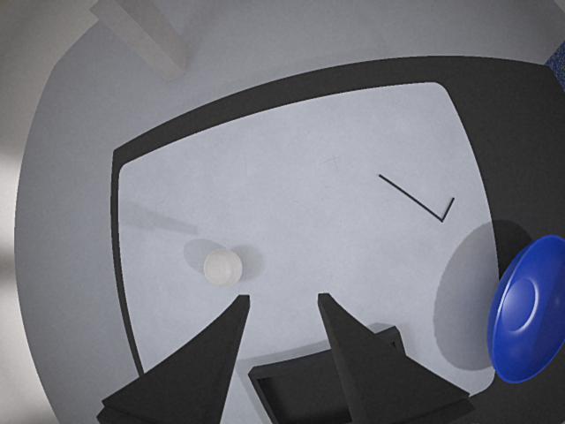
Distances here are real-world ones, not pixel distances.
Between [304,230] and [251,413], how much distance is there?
0.245 m

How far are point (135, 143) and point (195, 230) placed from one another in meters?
0.193

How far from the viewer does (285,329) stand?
22.6 centimetres

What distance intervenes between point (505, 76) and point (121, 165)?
632 mm

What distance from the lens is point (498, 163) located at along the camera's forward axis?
0.636ft

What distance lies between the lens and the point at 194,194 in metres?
0.271

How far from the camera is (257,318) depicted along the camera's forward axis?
23.4cm

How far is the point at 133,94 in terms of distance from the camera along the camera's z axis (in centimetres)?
138.1

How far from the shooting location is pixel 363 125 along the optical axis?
0.778ft

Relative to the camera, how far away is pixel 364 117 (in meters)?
0.238

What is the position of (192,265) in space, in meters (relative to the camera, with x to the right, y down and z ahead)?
(-0.108, 0.064, 0.259)

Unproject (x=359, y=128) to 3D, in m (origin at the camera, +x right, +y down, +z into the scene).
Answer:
(0.085, -0.092, 0.238)

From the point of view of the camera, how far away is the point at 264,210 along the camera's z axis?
0.249 meters

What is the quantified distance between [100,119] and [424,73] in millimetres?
2215

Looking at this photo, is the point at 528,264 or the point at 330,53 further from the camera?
the point at 330,53

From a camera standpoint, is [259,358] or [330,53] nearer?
[259,358]

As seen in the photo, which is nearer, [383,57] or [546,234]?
[546,234]
